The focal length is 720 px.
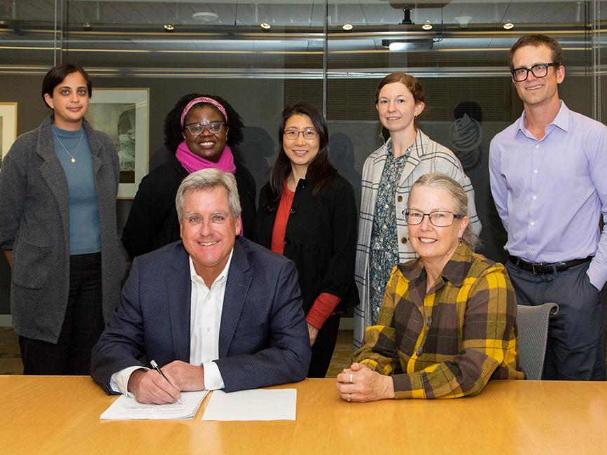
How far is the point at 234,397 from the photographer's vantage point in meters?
2.04

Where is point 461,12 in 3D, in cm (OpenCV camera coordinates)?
(108, -147, 493)

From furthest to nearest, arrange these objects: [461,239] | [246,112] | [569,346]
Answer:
[246,112] → [569,346] → [461,239]

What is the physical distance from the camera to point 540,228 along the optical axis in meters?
3.14

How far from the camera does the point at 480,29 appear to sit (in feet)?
16.2

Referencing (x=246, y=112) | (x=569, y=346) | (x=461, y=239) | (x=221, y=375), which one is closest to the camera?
(x=221, y=375)

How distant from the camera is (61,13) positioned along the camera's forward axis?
5029mm

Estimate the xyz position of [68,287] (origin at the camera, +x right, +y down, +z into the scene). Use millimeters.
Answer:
(-1091, 279, 3387)

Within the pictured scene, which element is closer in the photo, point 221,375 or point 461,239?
point 221,375

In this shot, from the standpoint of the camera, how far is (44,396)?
6.75ft

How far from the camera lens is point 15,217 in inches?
136

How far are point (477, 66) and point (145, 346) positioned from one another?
3.36 m

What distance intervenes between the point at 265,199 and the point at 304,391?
1.59 m

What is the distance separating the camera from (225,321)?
238 centimetres

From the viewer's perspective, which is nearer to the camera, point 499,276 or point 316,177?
point 499,276

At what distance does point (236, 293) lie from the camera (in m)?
2.39

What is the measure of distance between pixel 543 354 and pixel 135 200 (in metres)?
2.08

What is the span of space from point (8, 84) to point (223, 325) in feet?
11.3

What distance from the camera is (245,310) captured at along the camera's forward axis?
2387mm

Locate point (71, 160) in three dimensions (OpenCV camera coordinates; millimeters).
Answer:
(-1097, -317, 3445)

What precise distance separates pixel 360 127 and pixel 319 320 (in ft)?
6.50

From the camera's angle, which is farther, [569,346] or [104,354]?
[569,346]

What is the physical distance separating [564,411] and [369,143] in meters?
3.16
